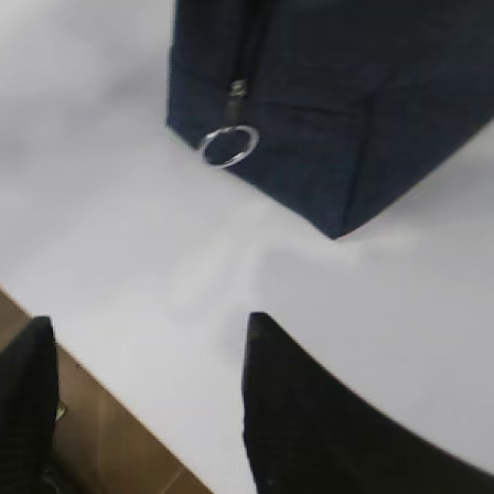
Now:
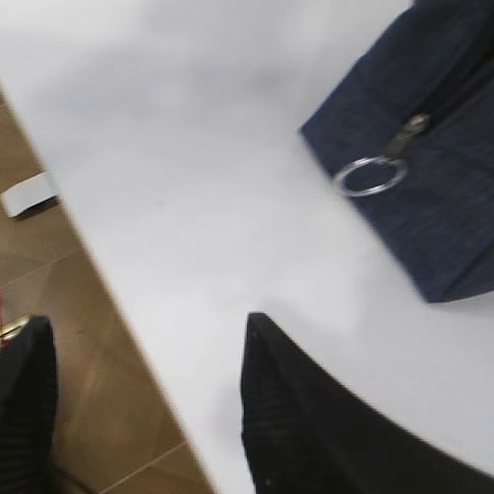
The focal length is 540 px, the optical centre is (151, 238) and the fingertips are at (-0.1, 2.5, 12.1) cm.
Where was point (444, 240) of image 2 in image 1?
[317, 181]
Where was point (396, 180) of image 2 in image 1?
[254, 142]
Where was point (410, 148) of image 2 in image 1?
[244, 111]
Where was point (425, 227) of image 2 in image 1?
[296, 175]
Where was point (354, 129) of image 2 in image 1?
[197, 109]
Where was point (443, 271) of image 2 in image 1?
[331, 207]
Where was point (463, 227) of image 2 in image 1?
[325, 164]
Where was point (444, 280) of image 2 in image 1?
[336, 215]
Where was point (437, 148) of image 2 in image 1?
[264, 104]
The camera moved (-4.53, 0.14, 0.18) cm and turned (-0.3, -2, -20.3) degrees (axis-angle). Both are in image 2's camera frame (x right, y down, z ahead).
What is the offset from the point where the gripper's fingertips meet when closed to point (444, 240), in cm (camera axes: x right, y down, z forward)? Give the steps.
Same point in image 1: (317, 181)
Lens distortion: small
Without the rotation = (317, 181) rotated by (0.3, 2, 20.3) degrees = (348, 243)
Parallax in x = 348 - 444 = -96 px
Pixels from centre = 348 - 151 = 197 px
Depth = (focal length × move right - pixels from centre × move ahead) / parallax = (540 × (-4.53) - 197 × 0.18) / (-96) = (-2446.2 - 35.46) / (-96) = -2481.66 / (-96) = 25.9 cm
Right of the camera ≈ 13.9 cm
Down from the camera ≈ 0.1 cm
From the fingertips = (right, down, depth) - fingertips = (13.9, 0.1, 25.9) - (-0.1, 2.5, 12.1) = (14.0, -2.4, 13.8) cm
Is that point where the fingertips would close? no
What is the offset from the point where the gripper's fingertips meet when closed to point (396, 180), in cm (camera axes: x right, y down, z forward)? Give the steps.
Same point in image 1: (254, 142)
Lens distortion: small
Without the rotation = (254, 142) rotated by (0.3, 2, 20.3) degrees = (301, 184)
Parallax in x = 301 - 396 = -95 px
Pixels from centre = 301 - 151 = 150 px
Depth = (focal length × move right - pixels from centre × move ahead) / parallax = (540 × (-4.53) - 150 × 0.18) / (-95) = (-2446.2 - 27) / (-95) = -2473.2 / (-95) = 26.0 cm
Right of the camera = (x - centre x) × depth / focal length = (396 - 151) × 26.0 / 540 = 11.8 cm
Down from the camera = (y - centre y) × depth / focal length = (180 - 238) × 26.0 / 540 = -2.8 cm
From the fingertips = (right, down, depth) - fingertips = (11.8, -2.8, 26.0) - (-0.1, 2.5, 12.1) = (11.9, -5.3, 13.9) cm
Is that point where the fingertips would close? no
